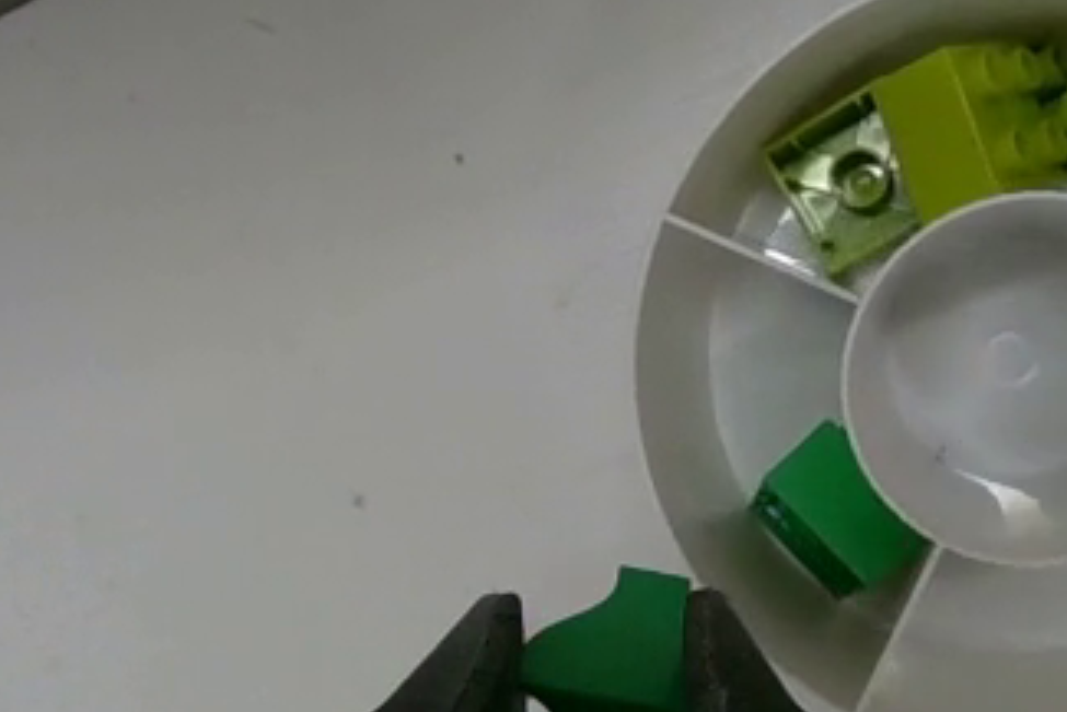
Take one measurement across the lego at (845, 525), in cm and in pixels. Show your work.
Real size ~ 3.2 cm
Endpoints: (786, 457), (889, 577)
Size in pixels = sqrt((889 - 786)**2 + (577 - 457)**2) = 158 px
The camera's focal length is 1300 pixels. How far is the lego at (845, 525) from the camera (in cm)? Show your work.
Distance from the camera = focal length * real size / size in pixels = 1300 * 3.2 / 158 = 26.3 cm
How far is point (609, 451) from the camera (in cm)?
35.5
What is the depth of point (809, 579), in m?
0.290
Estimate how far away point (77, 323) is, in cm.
38.7
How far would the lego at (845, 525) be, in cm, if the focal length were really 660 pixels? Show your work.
Distance from the camera = focal length * real size / size in pixels = 660 * 3.2 / 158 = 13.4 cm
